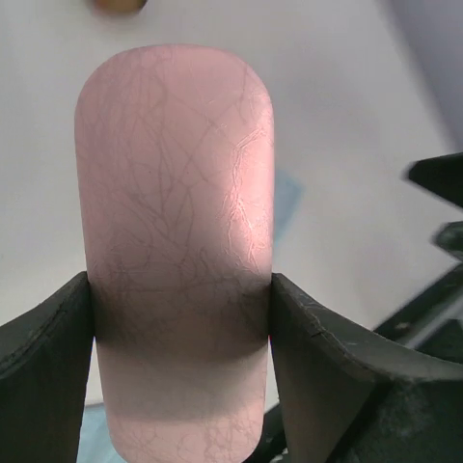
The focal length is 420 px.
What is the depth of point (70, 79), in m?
0.374
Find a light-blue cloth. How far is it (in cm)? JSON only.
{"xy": [93, 439], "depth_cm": 32.6}
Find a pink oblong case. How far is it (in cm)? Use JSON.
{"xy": [175, 111], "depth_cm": 11.5}
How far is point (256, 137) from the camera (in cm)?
12.3
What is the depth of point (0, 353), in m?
0.078
